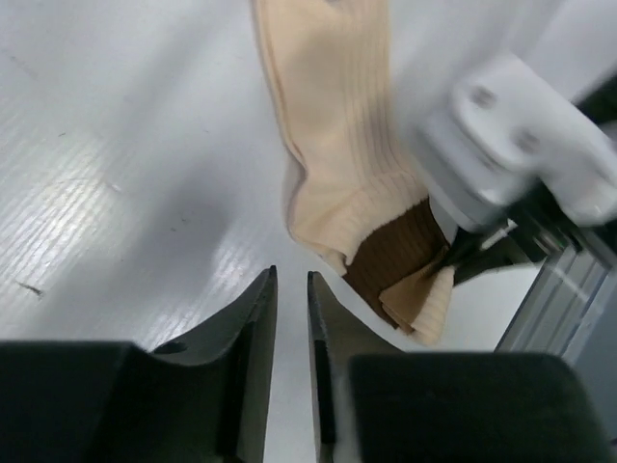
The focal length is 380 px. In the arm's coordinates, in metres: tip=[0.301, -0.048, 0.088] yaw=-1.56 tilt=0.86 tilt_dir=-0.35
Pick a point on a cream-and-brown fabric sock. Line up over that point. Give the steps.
Cream-and-brown fabric sock: pixel (324, 48)
Going straight down, the gripper lands at: (245, 251)
Error right in the picture ≈ 0.049 m
Error up in the picture ≈ 0.124 m
Picture right, in the arm's axes = (cos(yaw), sin(yaw)) = (cos(-1.56), sin(-1.56)) = (0.011, -1.000)
Picture up, in the arm's axes = (-sin(yaw), cos(yaw)) = (1.000, 0.011)
Move = error right · picture right + error up · picture up = 0.049 · (0.011, -1.000) + 0.124 · (1.000, 0.011) = (0.125, -0.048) m
New position = tip + move = (0.301, -0.048) + (0.125, -0.048) = (0.426, -0.096) m
Length of the move = √(0.125² + (-0.048)²) = 0.134 m
Lined up before moving (within 0.02 m)? 0.134 ≥ 0.02, so no
